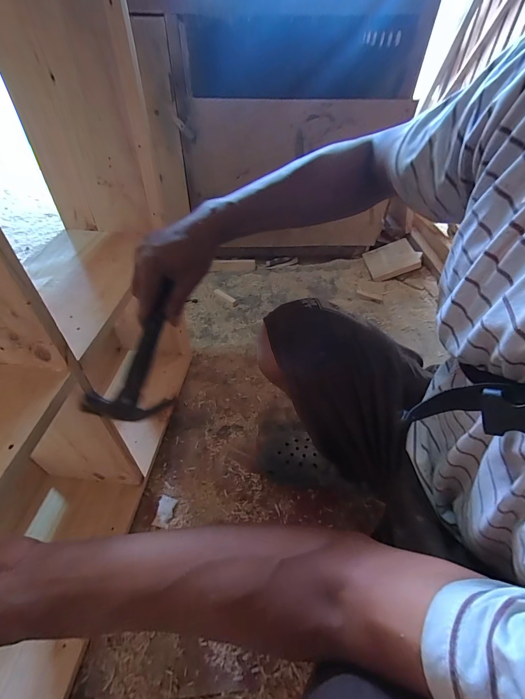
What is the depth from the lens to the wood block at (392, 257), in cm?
115.0
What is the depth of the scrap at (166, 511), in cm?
62.5
